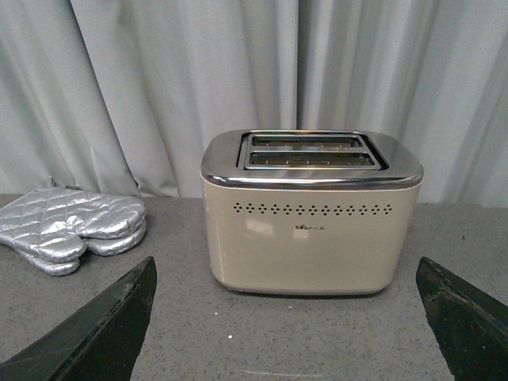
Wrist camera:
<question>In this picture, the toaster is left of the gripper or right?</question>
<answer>Right</answer>
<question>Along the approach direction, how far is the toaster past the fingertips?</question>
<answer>20.7 cm</answer>
